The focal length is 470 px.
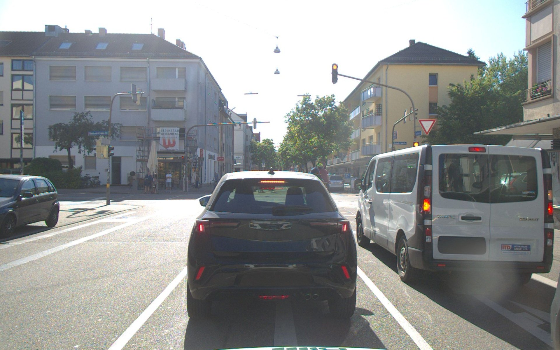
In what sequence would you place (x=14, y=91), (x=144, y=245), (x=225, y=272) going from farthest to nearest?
(x=14, y=91) → (x=144, y=245) → (x=225, y=272)

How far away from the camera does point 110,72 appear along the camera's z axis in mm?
46839

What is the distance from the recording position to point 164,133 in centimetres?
4424

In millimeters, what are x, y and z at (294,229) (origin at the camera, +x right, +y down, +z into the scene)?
(97, 533, 4557)

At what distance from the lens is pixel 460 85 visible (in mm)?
47276

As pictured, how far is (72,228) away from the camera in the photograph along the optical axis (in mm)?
13389

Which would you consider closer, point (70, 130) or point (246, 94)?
point (70, 130)

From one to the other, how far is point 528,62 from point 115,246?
543 inches

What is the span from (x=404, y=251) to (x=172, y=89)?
4131cm

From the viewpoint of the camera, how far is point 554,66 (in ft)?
46.1

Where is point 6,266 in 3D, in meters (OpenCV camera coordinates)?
(-4.70, 1.51, 7.95)

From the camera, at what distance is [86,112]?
46.5m

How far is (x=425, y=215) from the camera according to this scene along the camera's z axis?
629 cm

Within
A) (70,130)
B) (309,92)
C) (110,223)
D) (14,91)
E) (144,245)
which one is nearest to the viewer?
(144,245)

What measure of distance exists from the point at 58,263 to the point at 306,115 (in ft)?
157

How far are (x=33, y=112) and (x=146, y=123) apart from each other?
1403 cm

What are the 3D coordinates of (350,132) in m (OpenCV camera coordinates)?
(8.06, -4.62, 57.70)

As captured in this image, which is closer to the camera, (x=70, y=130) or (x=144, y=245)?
(x=144, y=245)

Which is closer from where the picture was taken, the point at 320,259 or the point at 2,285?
the point at 320,259

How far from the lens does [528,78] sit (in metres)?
15.5

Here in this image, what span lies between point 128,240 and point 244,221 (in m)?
7.32

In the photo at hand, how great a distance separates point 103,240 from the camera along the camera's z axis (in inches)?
429

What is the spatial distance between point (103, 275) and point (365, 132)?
51026 millimetres
